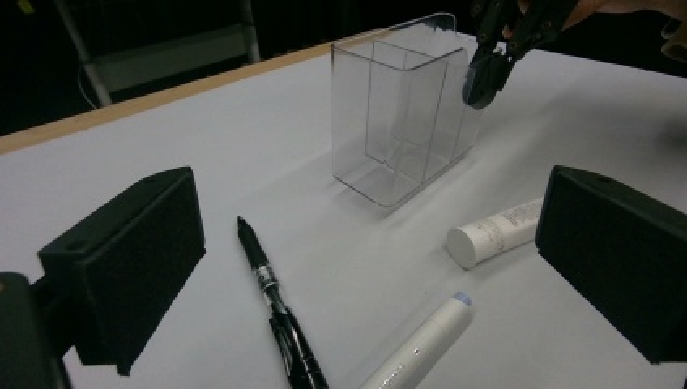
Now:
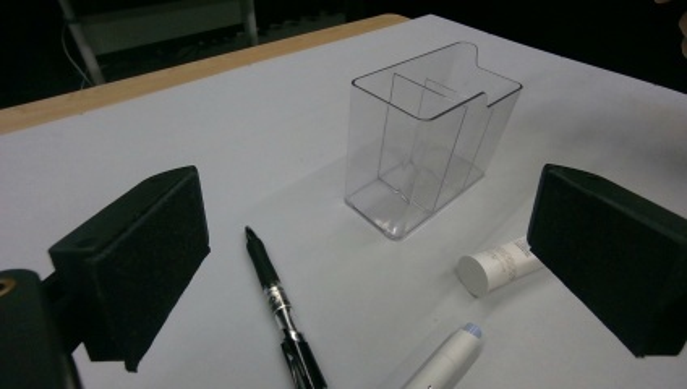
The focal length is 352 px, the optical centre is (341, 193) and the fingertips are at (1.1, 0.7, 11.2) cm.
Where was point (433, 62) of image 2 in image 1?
[413, 32]
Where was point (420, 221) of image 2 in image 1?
[409, 191]
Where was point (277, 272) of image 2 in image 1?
[266, 254]
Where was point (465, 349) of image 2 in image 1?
[454, 316]
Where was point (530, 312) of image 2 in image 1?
[521, 281]
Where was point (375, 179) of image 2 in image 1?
[361, 154]
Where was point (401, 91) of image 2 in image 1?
[382, 52]
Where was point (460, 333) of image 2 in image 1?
[450, 301]
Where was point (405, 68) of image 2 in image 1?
[386, 37]
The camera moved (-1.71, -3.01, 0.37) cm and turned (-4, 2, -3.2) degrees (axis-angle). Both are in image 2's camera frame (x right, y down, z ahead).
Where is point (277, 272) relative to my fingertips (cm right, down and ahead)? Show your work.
In image 1: (266, 254)
Lens distortion: small
Corrected for the turn = (266, 254) rotated by (4, -2, 3.2) degrees = (251, 225)
Parallax in y = 225 - 272 = -47 px
Pixels from centre = 225 - 193 = 32 px
Depth = (focal length · move down - pixels from centre · move ahead) / parallax = (352 · (-3.01) - 32 · 0.37) / (-47) = (-1059.52 - 11.84) / (-47) = -1071.36 / (-47) = 22.8 cm
Right of the camera = (x - centre x) · depth / focal length = (277 - 341) · 22.8 / 352 = -4.1 cm
Down from the camera = (y - centre y) · depth / focal length = (272 - 193) · 22.8 / 352 = 5.1 cm
From the fingertips = (right, down, depth) - fingertips = (-4.1, 5.1, 22.8) - (1.1, 0.7, 11.2) = (-5.2, 4.4, 11.6) cm
Is that point where the fingertips would close? no
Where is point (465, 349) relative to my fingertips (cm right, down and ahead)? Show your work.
In image 1: (454, 316)
Lens distortion: small
Corrected for the turn = (454, 316) rotated by (4, -2, 3.2) degrees = (432, 293)
Parallax in y = 293 - 349 = -56 px
Pixels from centre = 293 - 193 = 100 px
Depth = (focal length · move down - pixels from centre · move ahead) / parallax = (352 · (-3.01) - 100 · 0.37) / (-56) = (-1059.52 - 37) / (-56) = -1096.52 / (-56) = 19.6 cm
Right of the camera = (x - centre x) · depth / focal length = (465 - 341) · 19.6 / 352 = 6.9 cm
Down from the camera = (y - centre y) · depth / focal length = (349 - 193) · 19.6 / 352 = 8.7 cm
From the fingertips = (right, down, depth) - fingertips = (6.9, 8.7, 19.6) - (1.1, 0.7, 11.2) = (5.8, 8.0, 8.4) cm
Is that point where the fingertips would close? no
